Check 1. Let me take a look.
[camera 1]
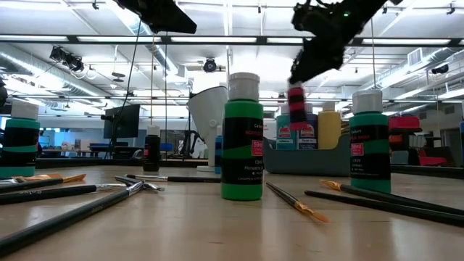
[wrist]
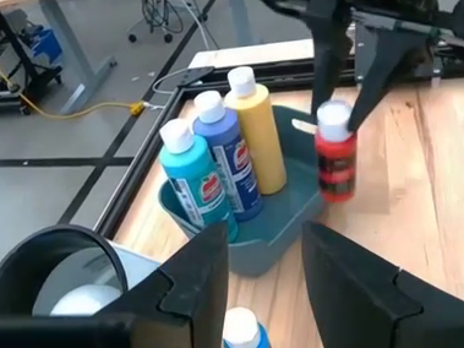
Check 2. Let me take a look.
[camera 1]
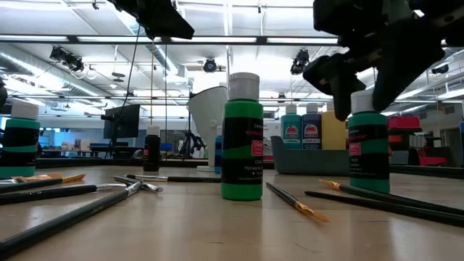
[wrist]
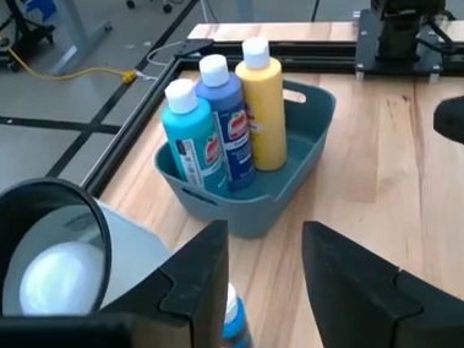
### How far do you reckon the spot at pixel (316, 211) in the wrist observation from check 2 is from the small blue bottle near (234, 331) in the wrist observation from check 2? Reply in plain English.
roughly 19.5 cm

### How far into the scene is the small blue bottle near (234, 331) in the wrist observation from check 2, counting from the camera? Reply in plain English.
Somewhere near 30.1 cm.

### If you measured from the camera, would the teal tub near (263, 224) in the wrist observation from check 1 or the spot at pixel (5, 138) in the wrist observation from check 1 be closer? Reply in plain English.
The teal tub near (263, 224) in the wrist observation from check 1 is nearer.

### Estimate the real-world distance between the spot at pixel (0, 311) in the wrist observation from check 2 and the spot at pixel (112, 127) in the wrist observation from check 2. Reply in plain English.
roughly 195.9 cm

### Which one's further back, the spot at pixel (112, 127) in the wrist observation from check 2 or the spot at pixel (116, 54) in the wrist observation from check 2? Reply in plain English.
Looks like the spot at pixel (116, 54) in the wrist observation from check 2.

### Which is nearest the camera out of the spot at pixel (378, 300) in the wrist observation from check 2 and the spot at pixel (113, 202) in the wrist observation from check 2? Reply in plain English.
The spot at pixel (378, 300) in the wrist observation from check 2, I think.

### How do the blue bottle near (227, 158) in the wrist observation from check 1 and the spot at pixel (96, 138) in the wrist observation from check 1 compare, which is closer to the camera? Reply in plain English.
The blue bottle near (227, 158) in the wrist observation from check 1 is closer.

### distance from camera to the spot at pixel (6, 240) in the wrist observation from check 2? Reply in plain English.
Roughly 26.2 cm from the viewpoint.

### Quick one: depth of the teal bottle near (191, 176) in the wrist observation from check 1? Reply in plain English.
It's about 38.5 cm away.

